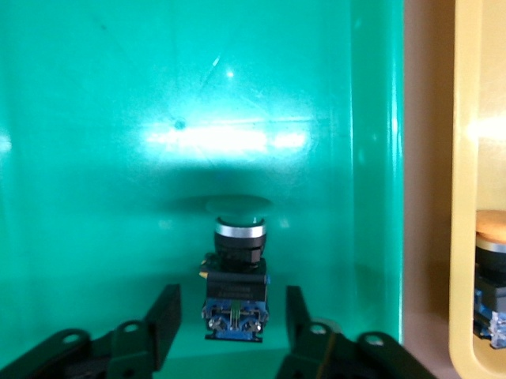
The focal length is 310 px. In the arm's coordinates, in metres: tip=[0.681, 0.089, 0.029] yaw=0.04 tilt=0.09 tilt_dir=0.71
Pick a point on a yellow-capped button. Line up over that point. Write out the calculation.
Yellow-capped button: at (492, 280)
Spot straight below the gripper: (234, 301)
Offset right in the picture ≈ 0.157 m
Offset up in the picture ≈ 0.002 m
Picture right, in the arm's axes = (cos(yaw), sin(yaw)) = (cos(0.04), sin(0.04)) = (0.999, 0.040)
Picture up, in the arm's axes = (-sin(yaw), cos(yaw)) = (-0.040, 0.999)
Move = offset right · picture right + offset up · picture up = 0.157 · (0.999, 0.040) + 0.002 · (-0.040, 0.999) = (0.157, 0.008) m
Target = tip + move = (0.681, 0.089) + (0.157, 0.008) = (0.838, 0.097) m
Distance to move = √(0.157² + 0.008²) = 0.157 m
Already lined up (within 0.02 m)? 0.157 ≥ 0.02, so no
